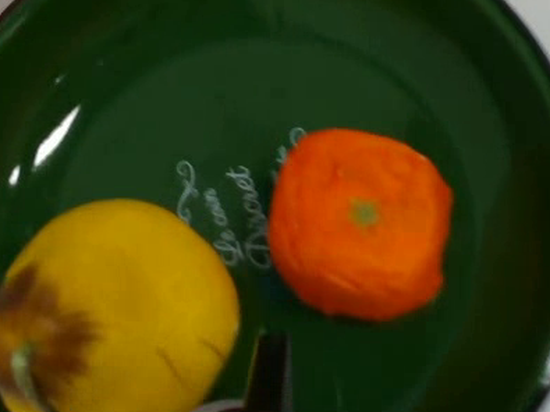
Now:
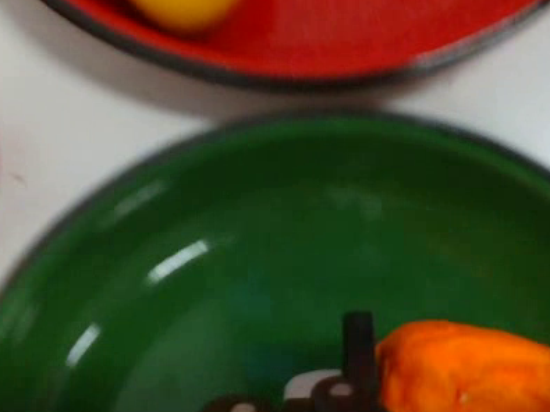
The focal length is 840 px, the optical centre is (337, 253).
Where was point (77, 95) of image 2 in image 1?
out of view
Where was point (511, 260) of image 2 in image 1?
[406, 33]
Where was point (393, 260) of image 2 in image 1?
[309, 39]
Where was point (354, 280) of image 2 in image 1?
[276, 56]
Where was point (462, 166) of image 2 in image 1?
out of view
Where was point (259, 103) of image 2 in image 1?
out of view
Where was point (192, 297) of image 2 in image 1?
[142, 69]
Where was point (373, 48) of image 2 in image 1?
out of view
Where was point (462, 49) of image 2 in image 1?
out of view
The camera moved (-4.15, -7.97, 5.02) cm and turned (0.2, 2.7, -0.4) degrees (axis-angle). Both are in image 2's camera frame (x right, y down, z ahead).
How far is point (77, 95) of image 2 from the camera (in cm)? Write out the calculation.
In image 1: out of view, so can't triangulate
Depth ≈ 27.1 cm
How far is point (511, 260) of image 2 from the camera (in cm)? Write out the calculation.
In image 1: (406, 33)
Lens distortion: small
With the camera's turn undone = (406, 33) rotated by (-0.2, -2.7, 0.4) degrees = (368, 37)
Disparity in y = 37 - 260 = -223 px
Pixels from centre = 37 - 253 = -216 px
Depth = (focal length * move down - pixels from centre * move ahead) / disparity = (840 * (-7.97) - (-216) * 5.02) / (-223) = (-6694.8 - (-1084.32)) / (-223) = -5610.48 / (-223) = 25.2 cm
